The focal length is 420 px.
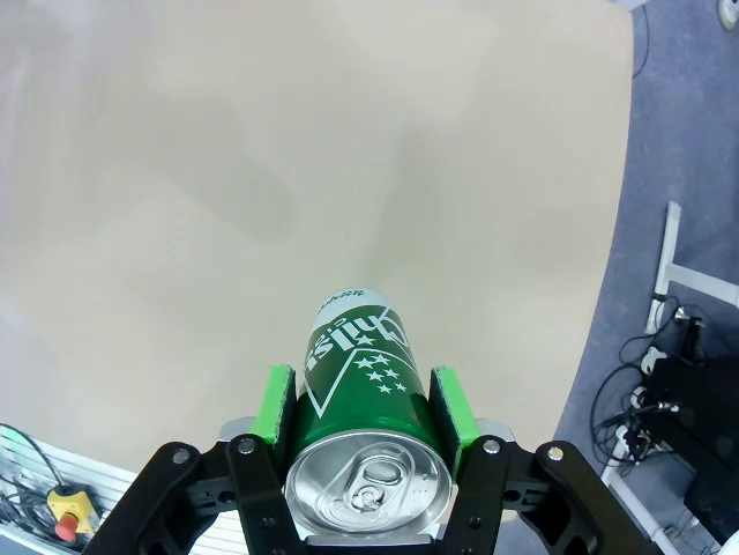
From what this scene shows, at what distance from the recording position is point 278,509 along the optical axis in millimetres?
77

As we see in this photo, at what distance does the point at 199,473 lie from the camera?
9.0 centimetres

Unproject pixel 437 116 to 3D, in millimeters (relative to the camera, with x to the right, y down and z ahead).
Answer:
(56, -142, 329)

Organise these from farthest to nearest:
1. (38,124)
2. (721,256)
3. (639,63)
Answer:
1. (721,256)
2. (639,63)
3. (38,124)

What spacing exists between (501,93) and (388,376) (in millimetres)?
299

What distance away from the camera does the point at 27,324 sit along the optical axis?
0.353 meters

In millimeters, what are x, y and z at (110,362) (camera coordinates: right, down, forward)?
(-265, 78, 365)

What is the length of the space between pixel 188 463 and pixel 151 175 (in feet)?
1.038

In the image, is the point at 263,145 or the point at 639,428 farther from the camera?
the point at 639,428

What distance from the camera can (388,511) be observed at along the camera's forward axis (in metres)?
0.110

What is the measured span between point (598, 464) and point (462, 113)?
1.538m

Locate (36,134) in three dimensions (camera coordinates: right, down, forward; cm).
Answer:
(-34.6, -15.7, 31.3)

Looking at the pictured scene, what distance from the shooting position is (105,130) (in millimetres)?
318

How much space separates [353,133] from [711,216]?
146.9 centimetres

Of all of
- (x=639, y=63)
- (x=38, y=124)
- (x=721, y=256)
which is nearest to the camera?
(x=38, y=124)

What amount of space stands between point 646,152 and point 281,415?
1.375m

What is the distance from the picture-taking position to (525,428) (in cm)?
39.5

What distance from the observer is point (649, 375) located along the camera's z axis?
3.979 ft

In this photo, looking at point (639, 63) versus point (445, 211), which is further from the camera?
point (639, 63)

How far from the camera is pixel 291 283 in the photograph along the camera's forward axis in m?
0.354

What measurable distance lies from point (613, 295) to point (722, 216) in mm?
588

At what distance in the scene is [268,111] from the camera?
323 millimetres

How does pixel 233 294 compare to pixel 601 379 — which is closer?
pixel 233 294
